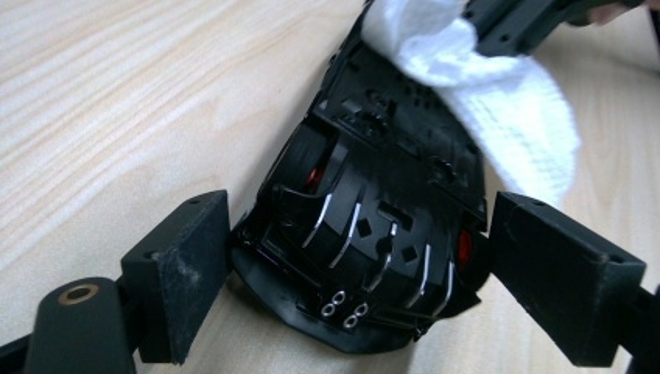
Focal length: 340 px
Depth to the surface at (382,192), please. 8.3 centimeters.
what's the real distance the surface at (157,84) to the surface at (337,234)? 10.9 centimeters.
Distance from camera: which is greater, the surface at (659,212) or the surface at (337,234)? The surface at (659,212).
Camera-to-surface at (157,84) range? 13.8 centimeters.
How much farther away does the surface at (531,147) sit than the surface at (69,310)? 7.7 centimeters.
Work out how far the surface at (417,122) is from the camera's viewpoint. 10.2 centimeters.
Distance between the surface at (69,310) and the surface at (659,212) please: 26.0 centimeters.
